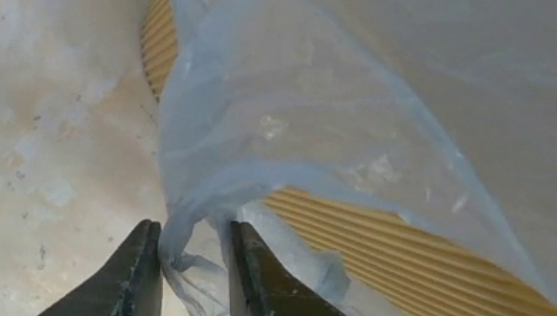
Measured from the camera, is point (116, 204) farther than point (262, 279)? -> yes
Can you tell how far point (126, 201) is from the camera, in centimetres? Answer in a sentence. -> The scene depth at point (126, 201) is 30.0 centimetres.
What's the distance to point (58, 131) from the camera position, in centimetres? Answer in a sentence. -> From the lens, point (58, 131) is about 28.4 centimetres away.
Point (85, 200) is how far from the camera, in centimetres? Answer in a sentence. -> In camera coordinates, point (85, 200) has a depth of 29.1 centimetres.
